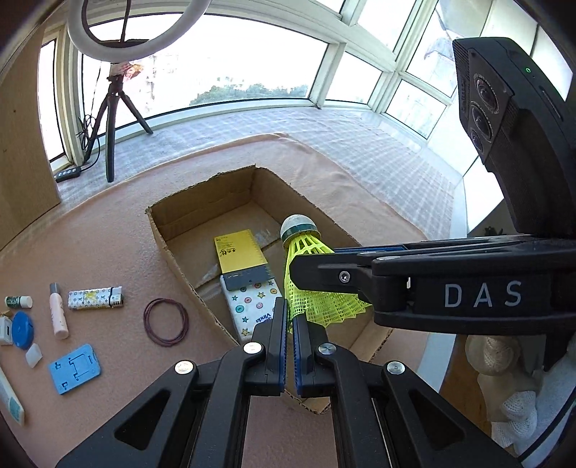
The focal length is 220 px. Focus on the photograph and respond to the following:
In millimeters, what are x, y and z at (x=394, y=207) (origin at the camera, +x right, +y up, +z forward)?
(241, 88, 463)

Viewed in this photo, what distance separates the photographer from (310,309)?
0.386 feet

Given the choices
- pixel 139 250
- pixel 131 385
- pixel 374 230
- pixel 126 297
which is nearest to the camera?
pixel 131 385

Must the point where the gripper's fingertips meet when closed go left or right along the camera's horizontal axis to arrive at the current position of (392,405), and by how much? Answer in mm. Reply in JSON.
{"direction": "right", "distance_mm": 32}

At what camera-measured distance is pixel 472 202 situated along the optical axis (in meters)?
0.71

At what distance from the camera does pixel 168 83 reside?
0.39m

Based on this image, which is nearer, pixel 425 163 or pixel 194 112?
pixel 194 112

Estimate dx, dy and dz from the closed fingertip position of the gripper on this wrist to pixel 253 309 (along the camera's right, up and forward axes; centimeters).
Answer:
(-3.3, -2.5, 6.8)

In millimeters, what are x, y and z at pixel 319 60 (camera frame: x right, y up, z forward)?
(124, 762, 672)

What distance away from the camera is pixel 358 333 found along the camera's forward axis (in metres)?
0.24

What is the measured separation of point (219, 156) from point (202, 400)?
0.42 m

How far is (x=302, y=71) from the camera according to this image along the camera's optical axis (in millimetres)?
671

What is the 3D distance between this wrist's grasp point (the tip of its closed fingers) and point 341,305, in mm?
32

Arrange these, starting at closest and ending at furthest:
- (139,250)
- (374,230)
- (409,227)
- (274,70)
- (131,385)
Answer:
(131,385), (139,250), (374,230), (409,227), (274,70)

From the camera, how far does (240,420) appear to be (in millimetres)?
47

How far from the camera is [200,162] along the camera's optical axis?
370mm

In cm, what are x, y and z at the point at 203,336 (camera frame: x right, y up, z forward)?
(-8.8, -9.3, 20.1)

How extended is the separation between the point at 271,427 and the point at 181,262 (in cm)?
20.5

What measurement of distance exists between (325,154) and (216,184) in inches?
13.98

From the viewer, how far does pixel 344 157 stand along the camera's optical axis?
1.800 ft

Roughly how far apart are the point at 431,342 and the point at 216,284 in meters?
0.32

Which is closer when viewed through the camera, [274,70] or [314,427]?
[314,427]

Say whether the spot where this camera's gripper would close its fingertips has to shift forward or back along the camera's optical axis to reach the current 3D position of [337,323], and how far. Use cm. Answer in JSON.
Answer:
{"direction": "forward", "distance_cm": 11.3}

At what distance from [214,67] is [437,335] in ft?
2.62

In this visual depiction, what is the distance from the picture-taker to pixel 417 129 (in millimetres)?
1200

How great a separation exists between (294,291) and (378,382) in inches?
2.87

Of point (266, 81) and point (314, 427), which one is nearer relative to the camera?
point (314, 427)
